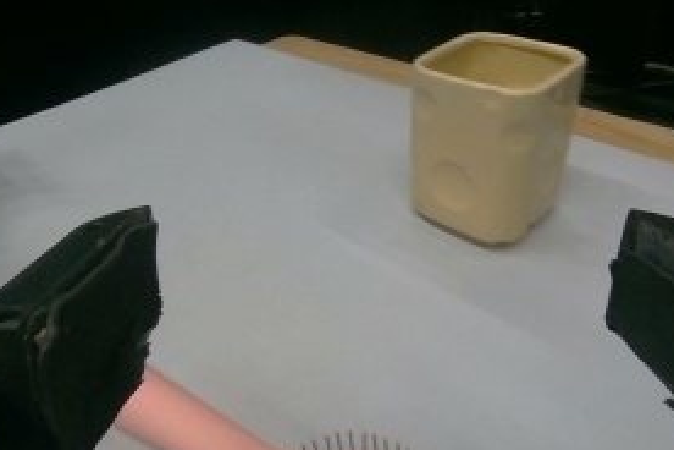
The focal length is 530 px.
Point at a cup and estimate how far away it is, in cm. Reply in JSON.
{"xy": [518, 91], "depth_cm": 27.0}
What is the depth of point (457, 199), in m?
0.329
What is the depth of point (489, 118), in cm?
28.4
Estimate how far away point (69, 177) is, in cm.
44.6
